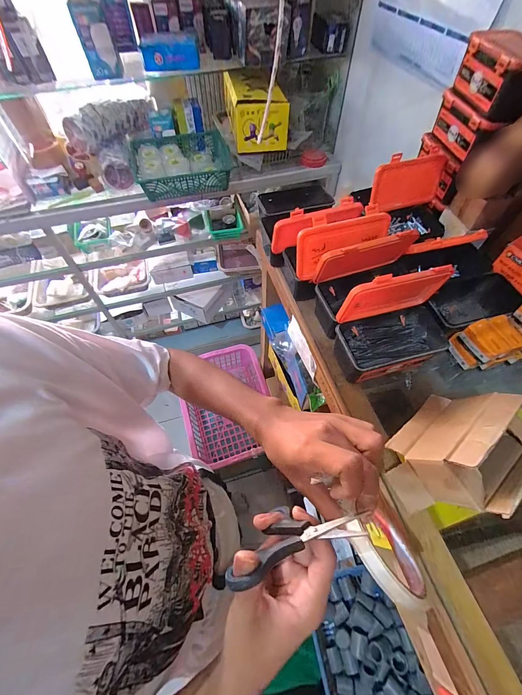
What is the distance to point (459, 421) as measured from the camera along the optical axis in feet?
1.100

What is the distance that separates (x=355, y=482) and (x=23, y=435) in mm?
251

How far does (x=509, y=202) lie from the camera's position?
0.459 metres

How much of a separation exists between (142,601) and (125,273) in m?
1.304

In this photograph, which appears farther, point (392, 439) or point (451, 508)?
point (451, 508)

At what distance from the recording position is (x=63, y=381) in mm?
275

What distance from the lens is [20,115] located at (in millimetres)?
836

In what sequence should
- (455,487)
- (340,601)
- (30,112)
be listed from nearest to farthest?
(455,487), (340,601), (30,112)

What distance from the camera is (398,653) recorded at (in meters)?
0.596

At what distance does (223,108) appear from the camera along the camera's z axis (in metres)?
1.039

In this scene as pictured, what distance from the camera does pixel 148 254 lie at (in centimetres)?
109.5

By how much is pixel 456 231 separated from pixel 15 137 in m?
1.113

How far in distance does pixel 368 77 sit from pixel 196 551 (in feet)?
4.023

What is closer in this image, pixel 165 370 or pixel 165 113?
pixel 165 370

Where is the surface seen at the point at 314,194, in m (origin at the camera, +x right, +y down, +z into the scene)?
(0.109, -0.312, 0.586)

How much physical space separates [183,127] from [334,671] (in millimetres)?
1491

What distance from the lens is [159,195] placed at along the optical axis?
35.22 inches

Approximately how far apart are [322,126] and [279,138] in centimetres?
26.5

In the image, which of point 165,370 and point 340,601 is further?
point 340,601

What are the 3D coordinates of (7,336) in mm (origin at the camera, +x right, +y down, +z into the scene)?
(-213, -10, 242)

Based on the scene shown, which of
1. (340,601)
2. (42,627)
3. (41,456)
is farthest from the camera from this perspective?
(340,601)

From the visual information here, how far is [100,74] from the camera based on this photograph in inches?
28.69

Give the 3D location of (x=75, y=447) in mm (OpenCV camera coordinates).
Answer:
(-158, 86, 246)
